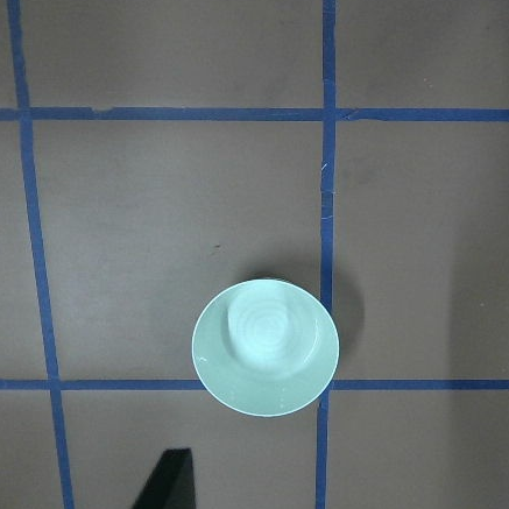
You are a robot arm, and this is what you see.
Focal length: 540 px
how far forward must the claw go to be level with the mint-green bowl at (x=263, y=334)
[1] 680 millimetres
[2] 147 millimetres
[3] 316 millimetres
3
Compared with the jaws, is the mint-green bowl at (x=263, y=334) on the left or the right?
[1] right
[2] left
2
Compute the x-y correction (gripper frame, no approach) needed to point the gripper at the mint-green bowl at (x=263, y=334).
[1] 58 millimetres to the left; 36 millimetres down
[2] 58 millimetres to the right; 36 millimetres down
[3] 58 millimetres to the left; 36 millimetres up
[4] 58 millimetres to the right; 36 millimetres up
1
